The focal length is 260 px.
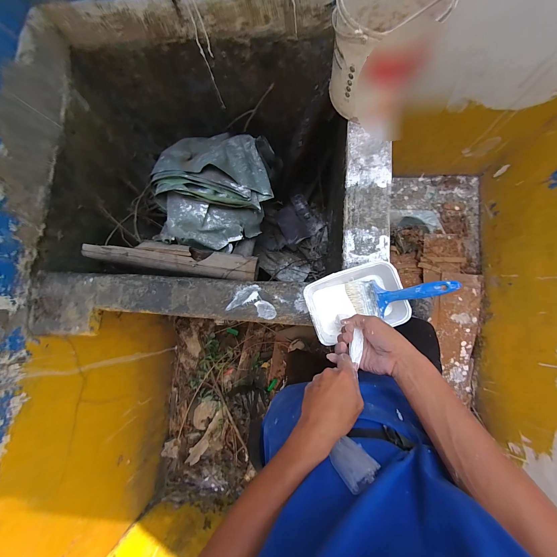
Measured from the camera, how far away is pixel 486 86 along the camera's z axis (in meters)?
0.739

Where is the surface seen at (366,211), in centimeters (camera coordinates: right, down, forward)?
(19.0, -14.3, 55.5)

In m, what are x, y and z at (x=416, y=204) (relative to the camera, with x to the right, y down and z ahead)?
(0.673, -0.361, 1.259)

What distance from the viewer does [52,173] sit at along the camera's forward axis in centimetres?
68.6

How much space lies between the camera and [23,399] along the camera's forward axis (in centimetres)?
64.2

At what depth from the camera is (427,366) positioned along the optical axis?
0.343m

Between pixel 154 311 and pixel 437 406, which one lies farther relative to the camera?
pixel 154 311

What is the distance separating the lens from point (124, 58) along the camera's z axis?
743 millimetres

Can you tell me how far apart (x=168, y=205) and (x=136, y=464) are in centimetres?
110.8

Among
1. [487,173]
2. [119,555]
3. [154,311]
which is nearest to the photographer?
[154,311]

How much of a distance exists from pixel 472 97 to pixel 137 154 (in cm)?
117.7

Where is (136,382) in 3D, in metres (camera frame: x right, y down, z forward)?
(-0.573, 0.423, 1.045)

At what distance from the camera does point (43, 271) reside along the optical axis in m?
0.668

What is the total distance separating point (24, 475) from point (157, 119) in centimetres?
120.0

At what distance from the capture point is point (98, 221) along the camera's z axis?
0.833 metres

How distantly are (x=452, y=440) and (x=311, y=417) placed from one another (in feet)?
0.537

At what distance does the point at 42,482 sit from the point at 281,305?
82.5 centimetres

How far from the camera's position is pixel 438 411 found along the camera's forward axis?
0.317 metres

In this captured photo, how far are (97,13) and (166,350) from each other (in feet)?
3.848

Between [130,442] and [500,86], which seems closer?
[500,86]

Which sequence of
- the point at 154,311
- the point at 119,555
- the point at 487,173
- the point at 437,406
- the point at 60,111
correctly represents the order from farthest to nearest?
the point at 487,173
the point at 119,555
the point at 60,111
the point at 154,311
the point at 437,406

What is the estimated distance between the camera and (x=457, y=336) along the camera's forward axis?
45.38 inches

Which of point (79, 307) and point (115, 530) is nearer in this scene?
point (79, 307)
